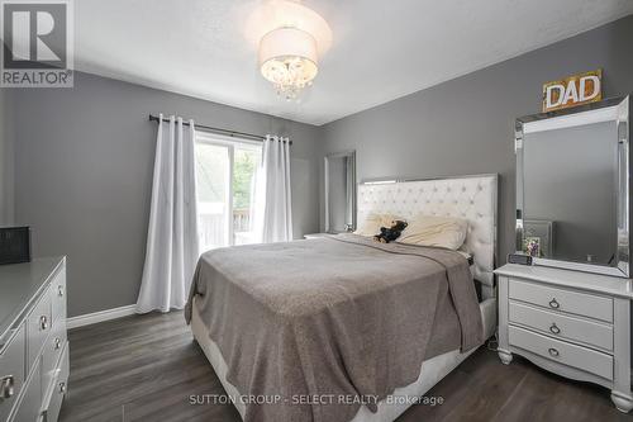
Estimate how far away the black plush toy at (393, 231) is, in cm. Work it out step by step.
Edges: (374, 238), (408, 223)
True size ≈ 38.4 cm
Size in pixels = √((408 - 374)² + (238 - 223)²) = 37 px
Focal length ≈ 260 px
Depth = focal length × true size / size in pixels = 260 × 38.4 / 37 = 269.8 cm
